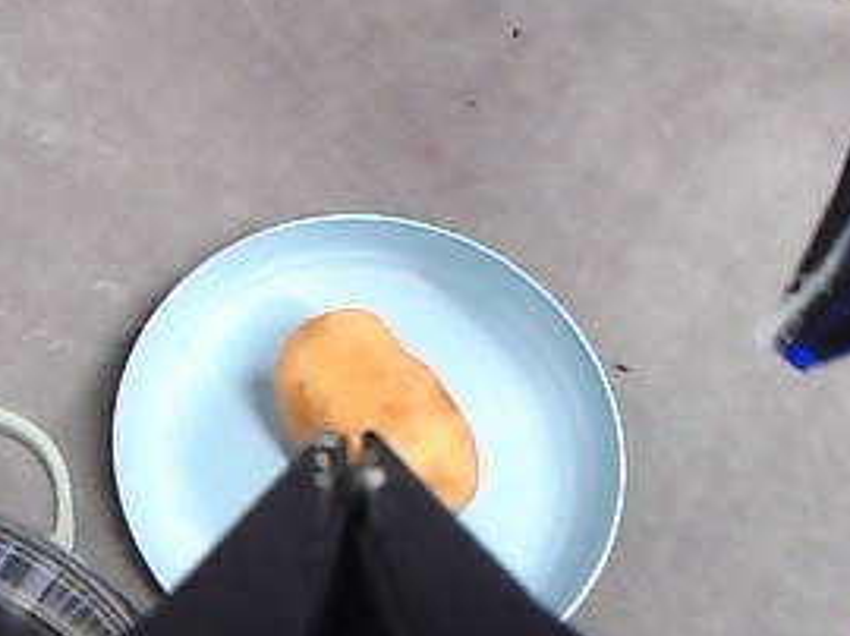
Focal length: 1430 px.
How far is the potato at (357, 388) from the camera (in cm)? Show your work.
Actual span ≈ 7.9 cm
Endpoints: (278, 357), (474, 435)
Span in pixels = √((474 − 278)² + (435 − 357)²) = 211 px
Distance = focal length × actual span / span in pixels = 1430 × 7.9 / 211 = 53.5 cm
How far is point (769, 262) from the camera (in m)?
0.65
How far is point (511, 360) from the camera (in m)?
0.59
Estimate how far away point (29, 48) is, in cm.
67.1
